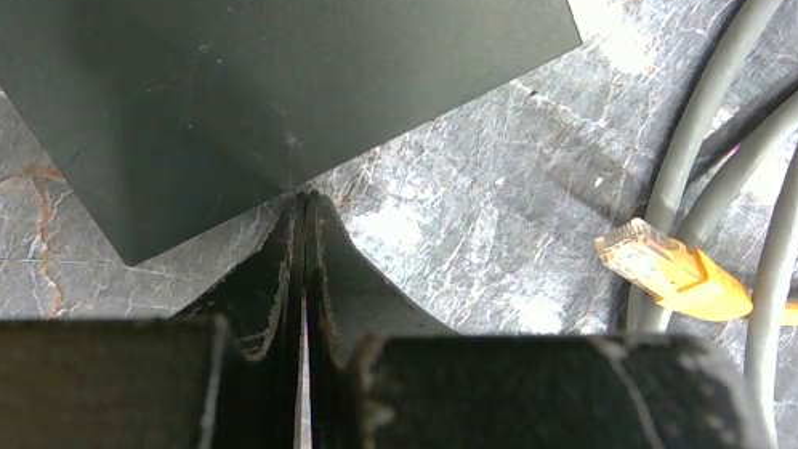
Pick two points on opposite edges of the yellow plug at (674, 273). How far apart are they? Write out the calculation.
Actual size ≈ 1.4 cm
Edge pixels: (655, 299), (691, 250)
Size in the image = √((691 − 655)² + (299 − 250)²) = 61 px
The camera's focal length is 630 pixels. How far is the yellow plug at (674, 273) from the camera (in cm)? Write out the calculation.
Depth = focal length × actual size ÷ size in the image = 630 × 1.4 ÷ 61 = 14.5 cm
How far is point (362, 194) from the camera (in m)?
0.15
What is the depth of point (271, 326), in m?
0.08
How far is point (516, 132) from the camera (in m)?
0.15
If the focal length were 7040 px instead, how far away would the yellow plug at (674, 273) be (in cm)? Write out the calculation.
Depth = focal length × actual size ÷ size in the image = 7040 × 1.4 ÷ 61 = 161.6 cm
